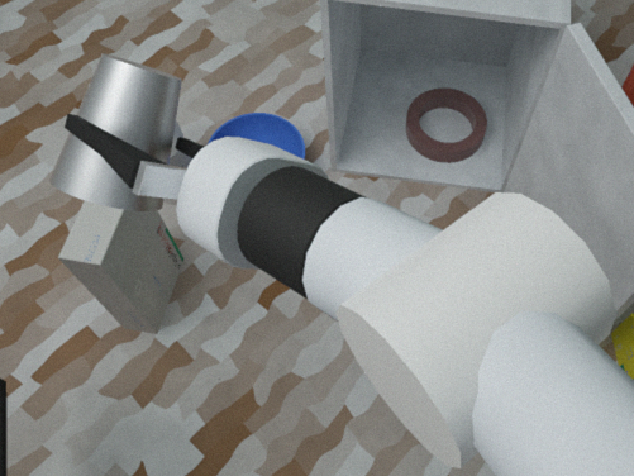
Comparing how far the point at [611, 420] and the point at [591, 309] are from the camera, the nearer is the point at [611, 420].
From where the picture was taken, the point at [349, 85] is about 867mm away.
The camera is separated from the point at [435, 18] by 860mm.
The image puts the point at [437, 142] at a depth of 829mm.
